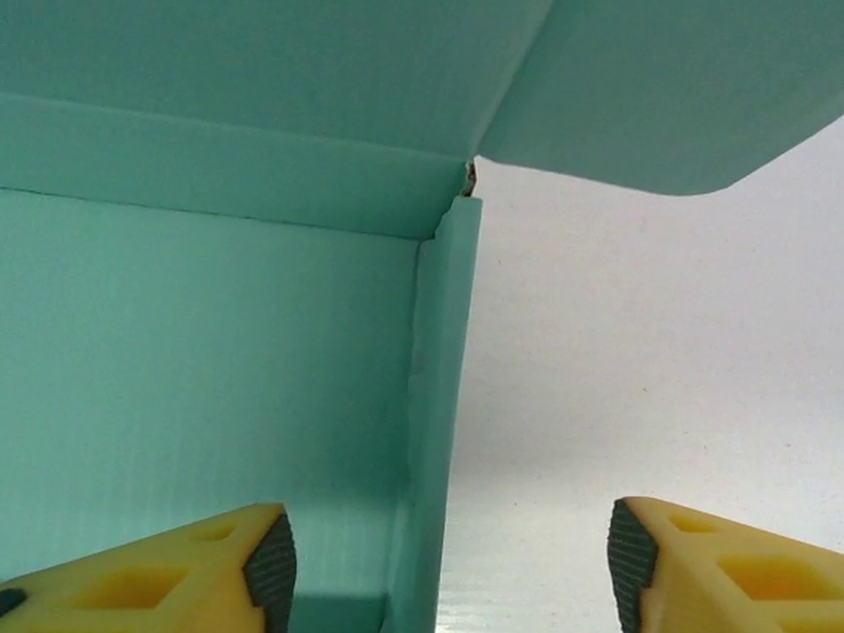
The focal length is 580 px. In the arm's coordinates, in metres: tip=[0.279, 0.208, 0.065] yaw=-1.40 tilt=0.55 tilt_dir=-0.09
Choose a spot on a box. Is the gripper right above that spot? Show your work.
Box: pixel (229, 223)
Going straight down, the gripper lands at: (426, 474)
Error right in the image ≈ -0.047 m
Error up in the image ≈ 0.061 m
Image right, in the arm's axes = (cos(yaw), sin(yaw)) = (cos(-1.40), sin(-1.40)) = (0.170, -0.985)
Image up, in the arm's axes = (-sin(yaw), cos(yaw)) = (0.985, 0.170)
Move = error right × image right + error up × image up = -0.047 × (0.170, -0.985) + 0.061 × (0.985, 0.170) = (0.052, 0.057) m
Target = tip + move = (0.279, 0.208) + (0.052, 0.057) = (0.331, 0.265) m
Distance to move = √(0.052² + 0.057²) = 0.077 m
Lined up (within 0.02 m)? 0.077 ≥ 0.02, so no
